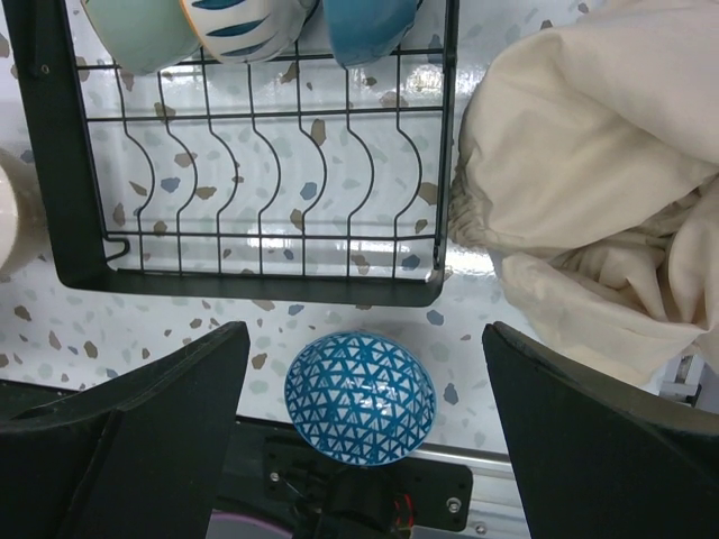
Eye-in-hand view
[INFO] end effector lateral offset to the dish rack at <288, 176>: 6.3 cm left
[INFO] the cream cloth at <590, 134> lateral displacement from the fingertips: 12.9 cm right
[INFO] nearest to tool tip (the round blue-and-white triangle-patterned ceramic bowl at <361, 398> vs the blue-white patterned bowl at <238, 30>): The blue-white patterned bowl
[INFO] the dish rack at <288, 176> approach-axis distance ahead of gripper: 20.6 cm
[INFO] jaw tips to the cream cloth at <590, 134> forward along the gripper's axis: 14.3 cm
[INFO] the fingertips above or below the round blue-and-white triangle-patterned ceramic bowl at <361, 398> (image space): Above
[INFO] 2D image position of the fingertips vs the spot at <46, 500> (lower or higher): Higher
